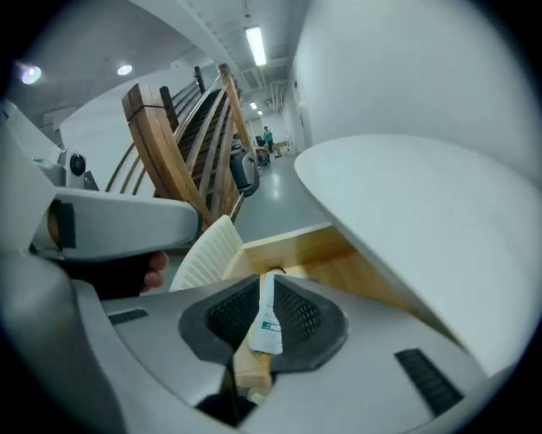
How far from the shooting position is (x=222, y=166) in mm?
1460

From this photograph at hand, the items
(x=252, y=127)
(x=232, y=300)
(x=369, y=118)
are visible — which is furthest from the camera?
(x=252, y=127)

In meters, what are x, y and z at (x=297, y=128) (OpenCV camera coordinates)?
(0.840, -2.463, 3.212)

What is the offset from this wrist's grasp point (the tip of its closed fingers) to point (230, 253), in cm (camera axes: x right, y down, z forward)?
(-6.5, 2.2, 12.9)

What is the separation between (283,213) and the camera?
1542 millimetres

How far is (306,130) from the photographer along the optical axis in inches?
95.20

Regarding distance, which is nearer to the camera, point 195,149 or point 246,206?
point 195,149

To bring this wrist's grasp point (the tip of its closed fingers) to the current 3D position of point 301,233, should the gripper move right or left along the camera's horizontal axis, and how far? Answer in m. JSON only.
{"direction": "right", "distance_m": 0.067}

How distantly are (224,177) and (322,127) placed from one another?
149.0cm

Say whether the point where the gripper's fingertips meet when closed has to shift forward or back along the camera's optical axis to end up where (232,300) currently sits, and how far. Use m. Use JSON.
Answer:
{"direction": "back", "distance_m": 0.036}

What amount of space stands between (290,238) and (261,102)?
5.642 m

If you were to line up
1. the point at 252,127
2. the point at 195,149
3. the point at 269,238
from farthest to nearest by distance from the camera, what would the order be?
the point at 252,127 → the point at 195,149 → the point at 269,238

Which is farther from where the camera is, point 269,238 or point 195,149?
point 195,149

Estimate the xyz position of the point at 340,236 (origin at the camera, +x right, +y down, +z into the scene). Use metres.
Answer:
(0.144, 0.044, 0.234)

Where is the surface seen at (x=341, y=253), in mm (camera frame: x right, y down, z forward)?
(166, 86, 261)

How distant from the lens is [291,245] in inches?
9.63

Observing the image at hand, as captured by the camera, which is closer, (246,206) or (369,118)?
(369,118)

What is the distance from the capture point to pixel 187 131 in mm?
2192

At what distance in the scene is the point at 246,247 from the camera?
0.248 metres

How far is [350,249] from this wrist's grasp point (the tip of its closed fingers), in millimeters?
244

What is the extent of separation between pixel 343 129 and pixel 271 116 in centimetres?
449.2

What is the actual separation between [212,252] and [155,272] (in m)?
0.119

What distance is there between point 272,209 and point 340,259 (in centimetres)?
141.3

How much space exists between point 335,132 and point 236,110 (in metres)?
1.819

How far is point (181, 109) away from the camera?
2.235 m

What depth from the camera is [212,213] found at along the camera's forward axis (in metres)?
1.172

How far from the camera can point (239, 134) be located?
7.221 ft
